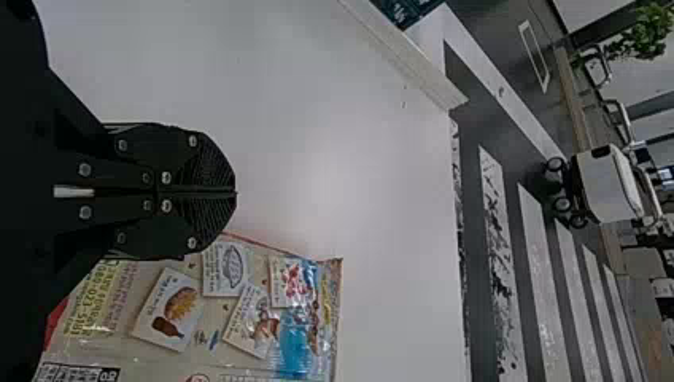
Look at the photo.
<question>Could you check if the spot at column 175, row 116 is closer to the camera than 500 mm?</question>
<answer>yes</answer>
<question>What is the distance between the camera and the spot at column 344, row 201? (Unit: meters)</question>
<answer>0.401 m</answer>
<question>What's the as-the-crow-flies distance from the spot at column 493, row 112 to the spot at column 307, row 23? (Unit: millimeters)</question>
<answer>3255 mm</answer>
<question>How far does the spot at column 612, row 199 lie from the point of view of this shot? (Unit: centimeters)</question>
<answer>345.6 cm</answer>
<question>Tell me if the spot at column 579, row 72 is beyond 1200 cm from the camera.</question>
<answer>no</answer>
